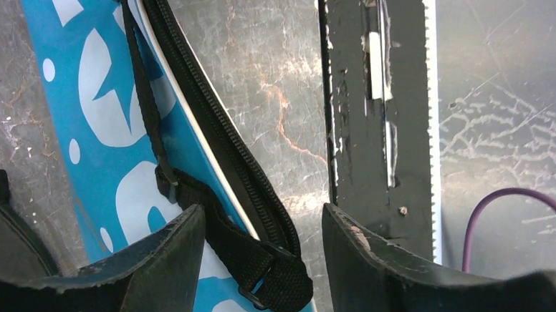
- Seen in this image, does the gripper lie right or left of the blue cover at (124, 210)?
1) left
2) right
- 2)
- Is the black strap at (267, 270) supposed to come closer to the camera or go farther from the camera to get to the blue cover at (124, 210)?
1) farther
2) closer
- 1)
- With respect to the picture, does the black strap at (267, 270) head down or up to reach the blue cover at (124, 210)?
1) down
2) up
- 2)
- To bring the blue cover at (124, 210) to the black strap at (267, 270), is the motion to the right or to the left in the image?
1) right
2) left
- 1)
